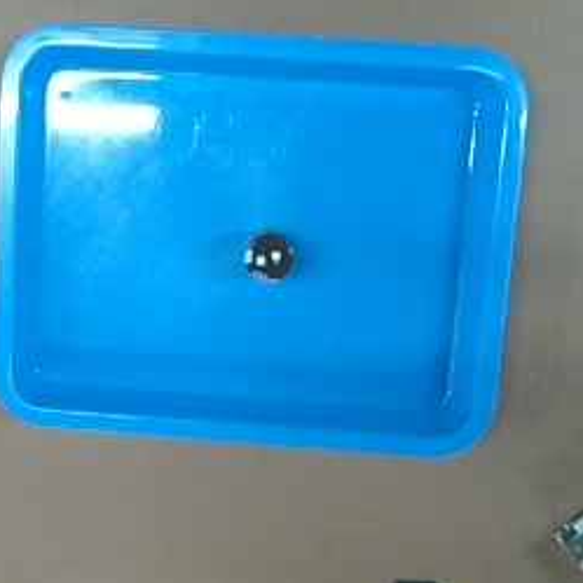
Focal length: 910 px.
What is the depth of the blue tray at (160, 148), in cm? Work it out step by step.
Real span ≈ 26.2 cm
Edges: (239, 439), (268, 37)
Span in pixels = sqrt((268 - 239)^2 + (439 - 37)^2) = 403 px
Distance = focal length * real span / span in pixels = 910 * 26.2 / 403 = 59.2 cm
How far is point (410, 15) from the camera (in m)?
0.59
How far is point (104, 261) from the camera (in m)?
0.62
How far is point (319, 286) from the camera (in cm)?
61.9
